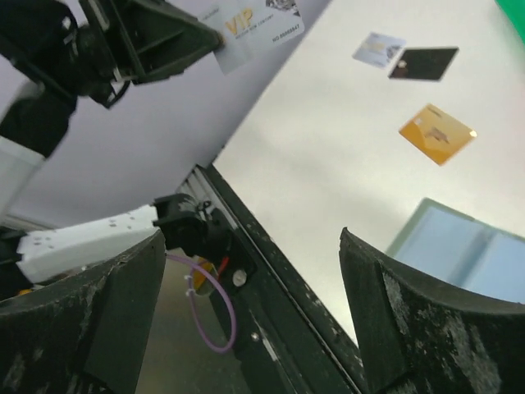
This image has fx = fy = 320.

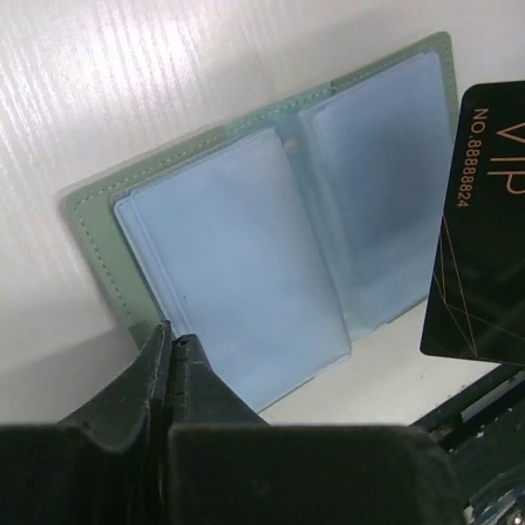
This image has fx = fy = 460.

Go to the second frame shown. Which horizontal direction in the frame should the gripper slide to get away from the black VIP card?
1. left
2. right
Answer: 1
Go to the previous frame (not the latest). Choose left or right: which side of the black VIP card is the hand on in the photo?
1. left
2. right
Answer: 1
